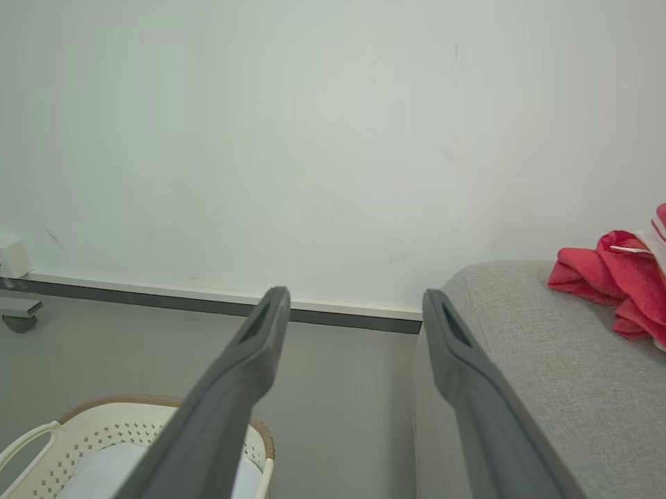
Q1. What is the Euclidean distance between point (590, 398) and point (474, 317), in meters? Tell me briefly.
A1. About 0.142 m.

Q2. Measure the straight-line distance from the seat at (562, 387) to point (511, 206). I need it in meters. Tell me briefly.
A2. Around 0.467 m, point to point.

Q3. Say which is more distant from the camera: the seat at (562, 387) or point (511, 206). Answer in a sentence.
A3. My answer is point (511, 206).

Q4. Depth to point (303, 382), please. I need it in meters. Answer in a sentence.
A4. Its depth is about 0.682 m.

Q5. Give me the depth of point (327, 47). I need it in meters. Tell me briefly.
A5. 0.580 m or so.

